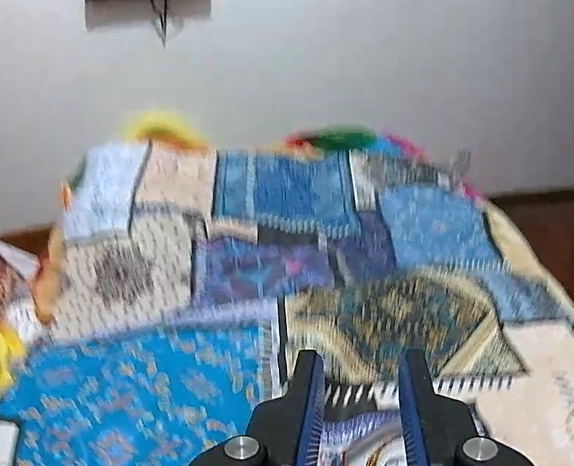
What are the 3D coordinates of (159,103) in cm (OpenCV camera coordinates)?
(-43.4, -42.8, 140.9)

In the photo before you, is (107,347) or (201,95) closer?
(107,347)

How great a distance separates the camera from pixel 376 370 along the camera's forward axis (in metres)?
0.370

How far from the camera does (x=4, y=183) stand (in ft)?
4.498

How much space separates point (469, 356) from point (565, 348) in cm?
11.8

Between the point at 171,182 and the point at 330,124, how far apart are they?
3.135 ft

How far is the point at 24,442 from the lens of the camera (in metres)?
0.285

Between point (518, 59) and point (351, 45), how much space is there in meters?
0.760

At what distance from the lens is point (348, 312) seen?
15.63 inches

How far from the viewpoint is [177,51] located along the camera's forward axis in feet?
4.409

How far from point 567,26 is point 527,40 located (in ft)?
0.852

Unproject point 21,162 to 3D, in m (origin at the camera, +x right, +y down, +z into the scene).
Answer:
(-0.948, -0.252, 1.361)

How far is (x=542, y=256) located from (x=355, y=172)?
1196mm

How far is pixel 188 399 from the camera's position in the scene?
341 mm

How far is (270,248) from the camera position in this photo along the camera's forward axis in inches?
26.27

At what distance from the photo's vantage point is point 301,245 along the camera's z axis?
675mm

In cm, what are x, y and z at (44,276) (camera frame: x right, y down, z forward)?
(-41.5, 6.8, 67.5)

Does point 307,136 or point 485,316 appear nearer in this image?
point 485,316

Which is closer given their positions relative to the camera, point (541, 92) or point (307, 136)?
point (307, 136)

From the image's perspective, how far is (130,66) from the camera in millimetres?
1327

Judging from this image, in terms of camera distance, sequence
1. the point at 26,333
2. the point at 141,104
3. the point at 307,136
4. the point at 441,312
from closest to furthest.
the point at 441,312
the point at 26,333
the point at 307,136
the point at 141,104

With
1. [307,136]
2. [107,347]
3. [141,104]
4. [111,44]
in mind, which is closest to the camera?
[107,347]

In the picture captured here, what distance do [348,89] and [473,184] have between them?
0.764 m
